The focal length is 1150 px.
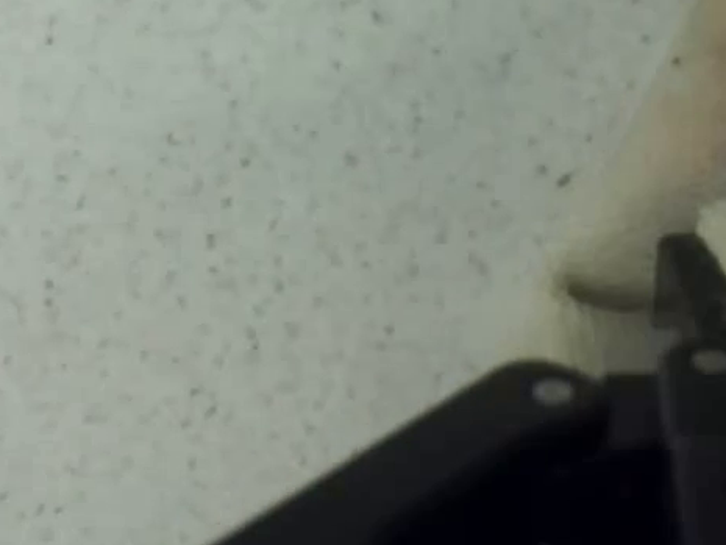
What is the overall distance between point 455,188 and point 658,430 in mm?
90

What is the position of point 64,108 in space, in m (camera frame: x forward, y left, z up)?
(0.208, 0.052, 0.029)

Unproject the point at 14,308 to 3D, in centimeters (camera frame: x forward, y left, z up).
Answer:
(22.7, 6.5, -0.6)

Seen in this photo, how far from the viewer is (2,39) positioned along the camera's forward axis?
0.204 metres

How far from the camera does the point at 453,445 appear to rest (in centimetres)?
11.3

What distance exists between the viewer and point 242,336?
222 mm

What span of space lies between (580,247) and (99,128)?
3.44 inches

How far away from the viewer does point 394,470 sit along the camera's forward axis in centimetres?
11.0

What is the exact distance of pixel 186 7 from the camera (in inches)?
7.73

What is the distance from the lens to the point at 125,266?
219 millimetres

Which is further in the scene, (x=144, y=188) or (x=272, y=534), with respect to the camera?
(x=144, y=188)

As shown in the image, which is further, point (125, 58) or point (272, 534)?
point (125, 58)

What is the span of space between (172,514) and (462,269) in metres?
0.081

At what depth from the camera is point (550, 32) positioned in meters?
0.189

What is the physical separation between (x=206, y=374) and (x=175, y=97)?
55 millimetres

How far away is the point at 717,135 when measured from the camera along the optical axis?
17.9cm

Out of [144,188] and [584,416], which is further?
[144,188]

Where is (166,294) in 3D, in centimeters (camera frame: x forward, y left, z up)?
(22.1, 3.6, -0.4)

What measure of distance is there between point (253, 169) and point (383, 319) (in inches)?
1.46

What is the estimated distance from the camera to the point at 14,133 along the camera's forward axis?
211 millimetres
